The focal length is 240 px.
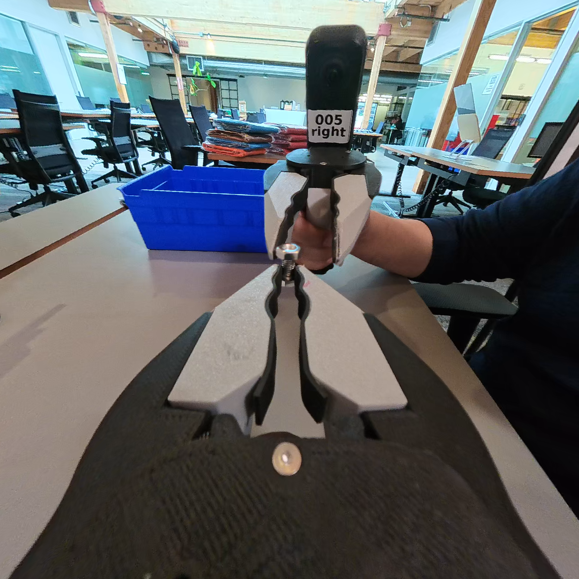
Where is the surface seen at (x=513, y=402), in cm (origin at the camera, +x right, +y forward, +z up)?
(25.7, 27.9, -12.9)

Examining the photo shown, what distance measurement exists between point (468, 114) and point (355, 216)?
2.804 meters

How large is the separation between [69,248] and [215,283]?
0.278m

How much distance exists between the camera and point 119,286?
0.331m

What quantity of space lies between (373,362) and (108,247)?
0.490 meters

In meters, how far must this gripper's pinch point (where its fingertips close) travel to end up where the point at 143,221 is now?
0.338

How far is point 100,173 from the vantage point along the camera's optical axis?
12.032ft

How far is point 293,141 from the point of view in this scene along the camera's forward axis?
5.626ft

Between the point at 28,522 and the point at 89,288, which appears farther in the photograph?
the point at 89,288

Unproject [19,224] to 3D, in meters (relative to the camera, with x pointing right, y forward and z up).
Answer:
(-0.523, 0.470, 0.125)

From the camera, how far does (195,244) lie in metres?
0.416

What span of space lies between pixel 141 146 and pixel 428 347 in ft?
17.708

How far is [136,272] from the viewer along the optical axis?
36.1cm

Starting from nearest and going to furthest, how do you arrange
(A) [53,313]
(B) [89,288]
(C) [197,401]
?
(C) [197,401]
(A) [53,313]
(B) [89,288]

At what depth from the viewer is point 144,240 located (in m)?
0.406

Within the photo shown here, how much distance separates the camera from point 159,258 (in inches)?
15.62

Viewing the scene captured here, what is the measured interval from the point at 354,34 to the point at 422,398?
23.2 centimetres

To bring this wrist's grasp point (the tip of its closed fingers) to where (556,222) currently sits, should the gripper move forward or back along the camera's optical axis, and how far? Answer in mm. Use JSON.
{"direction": "forward", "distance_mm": 128}

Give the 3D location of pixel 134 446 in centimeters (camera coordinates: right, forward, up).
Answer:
(-3.5, 5.5, -3.6)

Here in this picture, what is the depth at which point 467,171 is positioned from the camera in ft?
5.692

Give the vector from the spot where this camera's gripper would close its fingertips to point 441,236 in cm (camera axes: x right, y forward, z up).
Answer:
(21.9, 19.6, 6.1)

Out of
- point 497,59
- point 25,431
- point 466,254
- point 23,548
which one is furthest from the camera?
point 497,59

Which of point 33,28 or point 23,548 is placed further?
point 33,28

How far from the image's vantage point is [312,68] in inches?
7.37

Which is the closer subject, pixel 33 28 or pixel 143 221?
pixel 143 221

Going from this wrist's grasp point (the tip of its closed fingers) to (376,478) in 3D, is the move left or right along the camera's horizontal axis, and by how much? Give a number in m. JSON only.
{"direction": "right", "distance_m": 0.017}

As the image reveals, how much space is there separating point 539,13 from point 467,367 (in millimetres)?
5806
